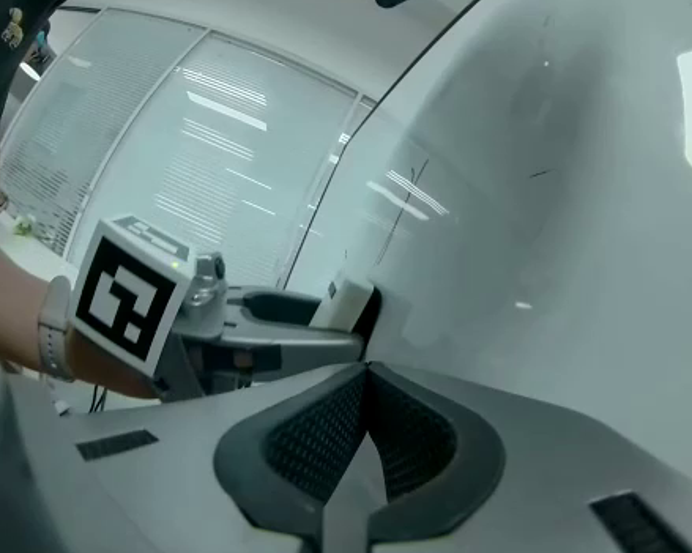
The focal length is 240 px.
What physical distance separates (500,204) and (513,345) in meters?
0.079

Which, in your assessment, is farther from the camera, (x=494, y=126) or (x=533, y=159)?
(x=494, y=126)

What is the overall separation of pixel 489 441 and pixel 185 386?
0.155 m

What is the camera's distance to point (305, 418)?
7.0 centimetres

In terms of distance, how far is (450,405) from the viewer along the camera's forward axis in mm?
66

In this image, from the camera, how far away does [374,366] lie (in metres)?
0.105

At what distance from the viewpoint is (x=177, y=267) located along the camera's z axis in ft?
0.375

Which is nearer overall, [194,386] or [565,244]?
[565,244]

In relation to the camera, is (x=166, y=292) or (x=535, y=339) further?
(x=166, y=292)

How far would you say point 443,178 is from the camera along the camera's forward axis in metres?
0.154

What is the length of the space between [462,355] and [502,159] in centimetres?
11.7

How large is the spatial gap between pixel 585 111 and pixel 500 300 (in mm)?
97

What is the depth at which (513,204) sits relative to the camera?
97 mm

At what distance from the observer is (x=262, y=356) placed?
14.3cm

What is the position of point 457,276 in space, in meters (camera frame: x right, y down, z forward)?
(0.065, 0.001, 0.129)

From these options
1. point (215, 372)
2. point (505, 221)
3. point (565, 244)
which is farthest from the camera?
point (215, 372)

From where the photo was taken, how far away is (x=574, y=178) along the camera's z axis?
64 mm

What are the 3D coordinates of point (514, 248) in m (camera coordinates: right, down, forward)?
(0.075, -0.011, 0.089)

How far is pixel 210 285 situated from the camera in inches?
6.54

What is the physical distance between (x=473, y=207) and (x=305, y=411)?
0.442ft

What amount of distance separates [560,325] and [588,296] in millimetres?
14

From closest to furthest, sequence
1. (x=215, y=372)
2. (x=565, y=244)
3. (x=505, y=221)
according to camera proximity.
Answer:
(x=565, y=244) < (x=505, y=221) < (x=215, y=372)

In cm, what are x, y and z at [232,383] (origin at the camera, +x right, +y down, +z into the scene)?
(-7.5, 7.1, 14.8)
